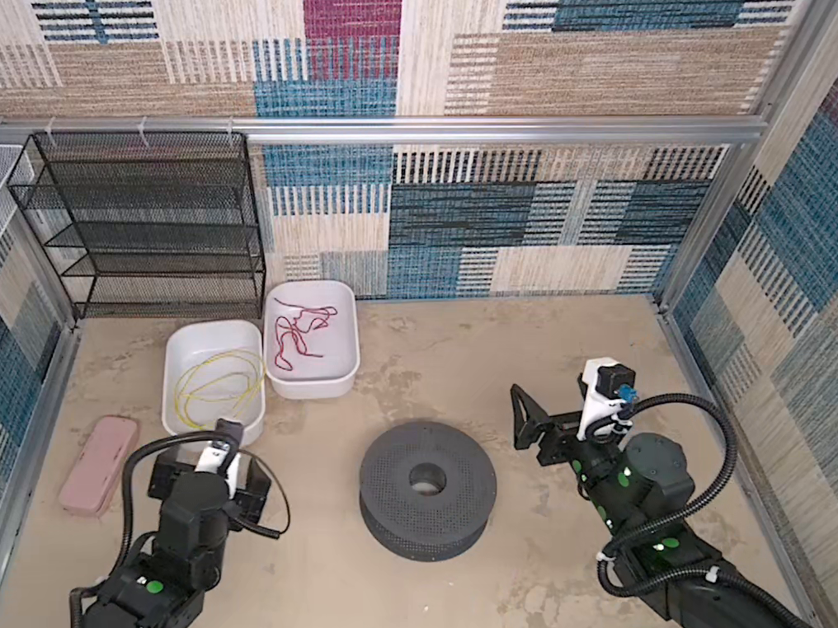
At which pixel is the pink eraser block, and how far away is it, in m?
(107, 447), 0.997 m
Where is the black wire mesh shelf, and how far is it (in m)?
(134, 224), 1.122 m
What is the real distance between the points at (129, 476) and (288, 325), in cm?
57.6
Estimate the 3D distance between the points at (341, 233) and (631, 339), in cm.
58.6
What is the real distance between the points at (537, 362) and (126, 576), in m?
0.814
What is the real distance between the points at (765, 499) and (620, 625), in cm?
37.3
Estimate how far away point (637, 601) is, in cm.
86.5
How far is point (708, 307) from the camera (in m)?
1.163
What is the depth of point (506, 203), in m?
1.124
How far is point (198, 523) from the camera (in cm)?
60.2
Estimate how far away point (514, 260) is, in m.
1.224
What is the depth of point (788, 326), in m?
0.952
